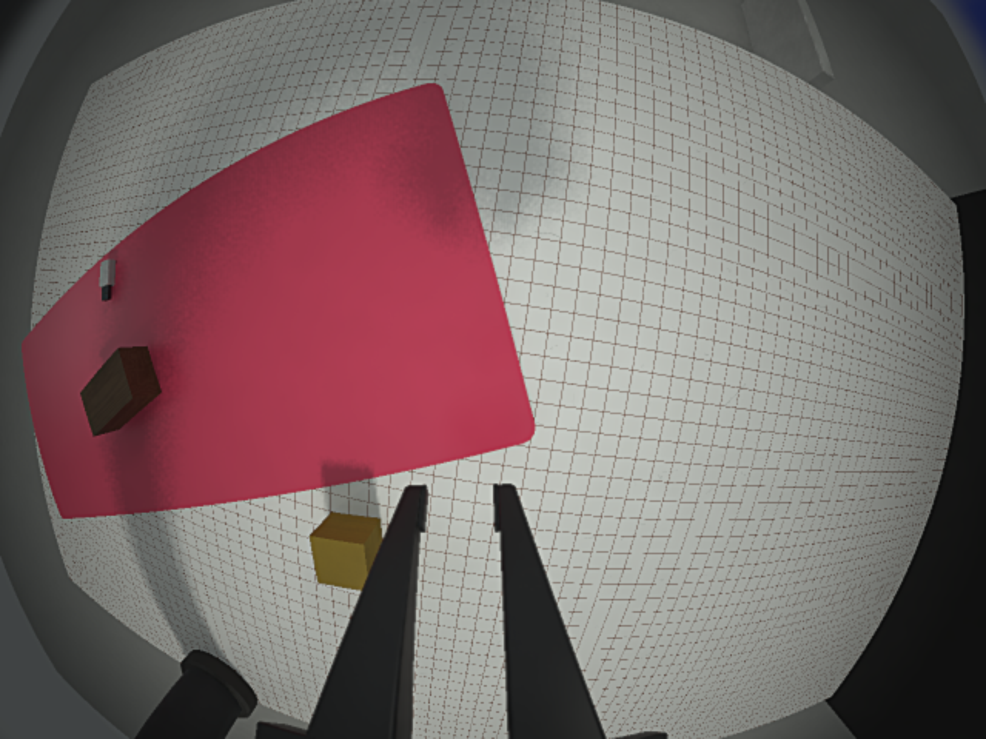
**So is the block @ 120,390 closer to the fingertips, or the block @ 345,548?**
block @ 345,548

**In this image, how far are the gripper's fingertips from the plug, in cm? Number only.**
33.1

**the surface at 367,207 less than 9 centimeters from the end effector fingertips**
No

**Could you tell me how far to the left or right the surface at 771,450 is from the fingers, in cm?**
right by 19.7

**Measured only along the gripper's pointing direction, how far away from the fingertips is the surface at 771,450, in cm? Number only.**
5.5

**How far do I shift left or right to line up with the surface at 683,494, in cm?**
right by 12.9

**how much further does the gripper need to advance to be level with the surface at 683,494
[cm] Number only.**
4.4

